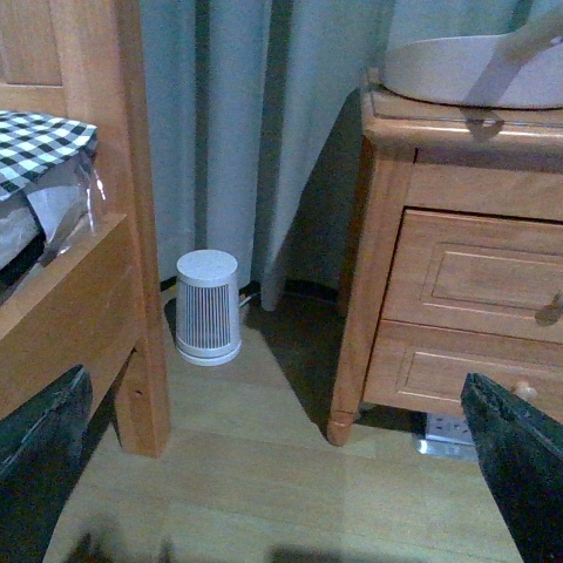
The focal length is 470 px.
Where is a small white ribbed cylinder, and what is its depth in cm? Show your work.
Position in the image: (208, 305)
Opposite edges: (176, 307), (239, 307)
Size in pixels = 239 - 176 = 63 px
Actual size ~ 11.8 cm
Depth = focal length * actual size / size in pixels = 470 * 11.8 / 63 = 88.0 cm
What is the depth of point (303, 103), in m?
0.735
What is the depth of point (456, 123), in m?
0.427
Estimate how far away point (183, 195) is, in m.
0.986
